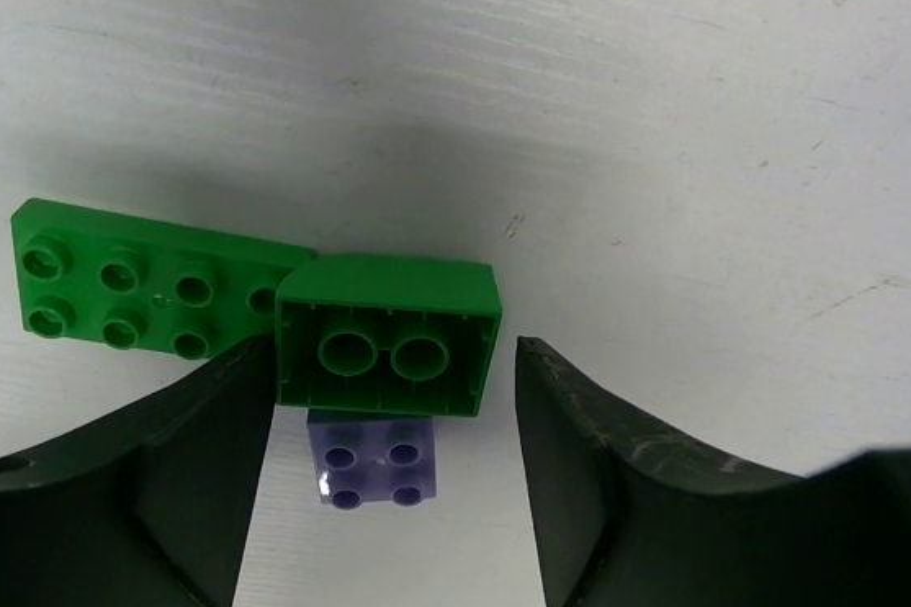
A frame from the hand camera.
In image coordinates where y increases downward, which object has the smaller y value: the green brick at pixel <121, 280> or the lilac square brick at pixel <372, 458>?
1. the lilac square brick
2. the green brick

2

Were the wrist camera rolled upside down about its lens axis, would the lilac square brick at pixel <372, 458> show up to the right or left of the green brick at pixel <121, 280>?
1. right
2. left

2

